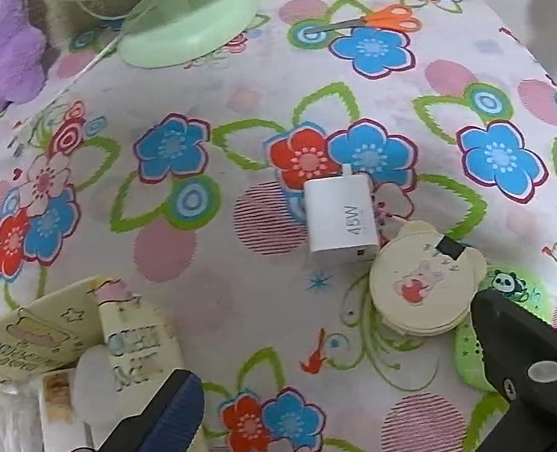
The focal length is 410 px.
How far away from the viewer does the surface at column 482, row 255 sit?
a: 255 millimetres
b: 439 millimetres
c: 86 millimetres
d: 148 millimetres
a
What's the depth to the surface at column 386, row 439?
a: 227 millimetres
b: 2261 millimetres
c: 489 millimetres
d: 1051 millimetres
a
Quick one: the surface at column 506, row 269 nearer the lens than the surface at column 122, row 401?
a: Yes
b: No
b
